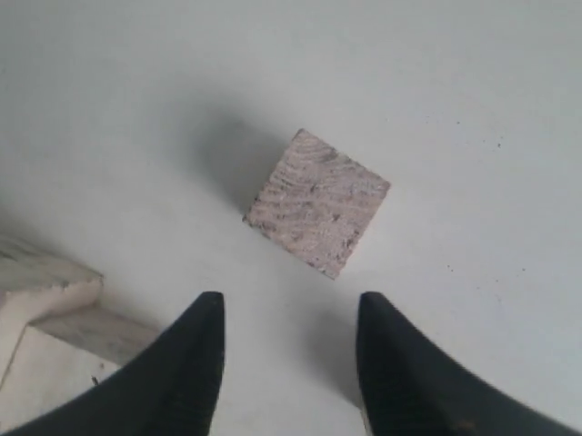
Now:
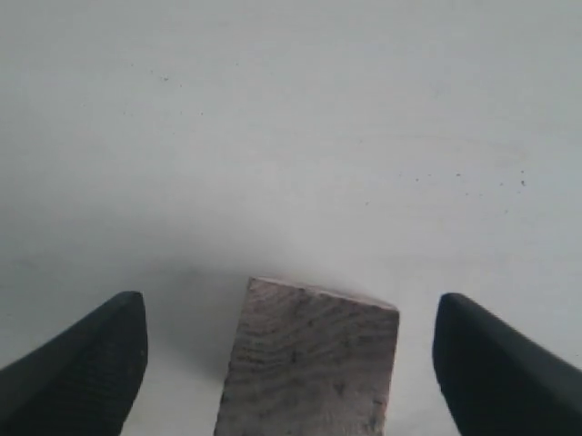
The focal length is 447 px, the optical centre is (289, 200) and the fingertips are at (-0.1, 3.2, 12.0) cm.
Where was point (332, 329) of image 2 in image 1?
[344, 180]
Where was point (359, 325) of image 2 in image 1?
[362, 183]
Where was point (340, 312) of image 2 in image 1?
[353, 171]
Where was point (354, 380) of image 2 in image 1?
[346, 215]
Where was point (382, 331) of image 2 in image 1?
[375, 191]
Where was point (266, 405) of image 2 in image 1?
[284, 211]
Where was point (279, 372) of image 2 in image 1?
[300, 195]
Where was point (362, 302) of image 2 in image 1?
[369, 170]
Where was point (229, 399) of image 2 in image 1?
[261, 200]
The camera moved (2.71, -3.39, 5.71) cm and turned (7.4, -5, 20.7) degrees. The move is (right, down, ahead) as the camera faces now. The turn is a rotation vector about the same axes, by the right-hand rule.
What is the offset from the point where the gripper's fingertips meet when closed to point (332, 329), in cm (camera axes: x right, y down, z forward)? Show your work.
Same point in image 1: (344, 180)
Lens distortion: small
With the camera's turn undone = (344, 180) rotated by (-7.4, 5, -20.7) degrees = (383, 211)
Parallax in y = 211 - 329 = -118 px
Pixels from centre = 211 - 200 = 11 px
Depth = (focal length × move down - pixels from centre × move ahead) / parallax = (447 × (-3.39) - 11 × 5.71) / (-118) = (-1515.33 - 62.81) / (-118) = -1578.14 / (-118) = 13.4 cm
Right of the camera = (x - centre x) × depth / focal length = (332 - 289) × 13.4 / 447 = 1.3 cm
Down from the camera = (y - centre y) × depth / focal length = (329 - 200) × 13.4 / 447 = 3.9 cm
From the fingertips = (right, down, depth) - fingertips = (1.3, 3.9, 13.4) - (-0.1, 3.2, 12.0) = (1.4, 0.7, 1.4) cm
Would the fingertips close on that exact spot? maybe
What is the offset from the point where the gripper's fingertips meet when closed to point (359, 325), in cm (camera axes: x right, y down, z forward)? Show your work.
Same point in image 1: (362, 183)
Lens distortion: small
With the camera's turn undone = (362, 183) rotated by (-7.4, 5, -20.7) degrees = (401, 208)
Parallax in y = 208 - 325 = -117 px
Pixels from centre = 208 - 200 = 8 px
Depth = (focal length × move down - pixels from centre × move ahead) / parallax = (447 × (-3.39) - 8 × 5.71) / (-117) = (-1515.33 - 45.68) / (-117) = -1561.01 / (-117) = 13.3 cm
Right of the camera = (x - centre x) × depth / focal length = (359 - 289) × 13.3 / 447 = 2.1 cm
Down from the camera = (y - centre y) × depth / focal length = (325 - 200) × 13.3 / 447 = 3.7 cm
From the fingertips = (right, down, depth) - fingertips = (2.1, 3.7, 13.3) - (-0.1, 3.2, 12.0) = (2.2, 0.5, 1.3) cm
Would the fingertips close on that exact spot? maybe
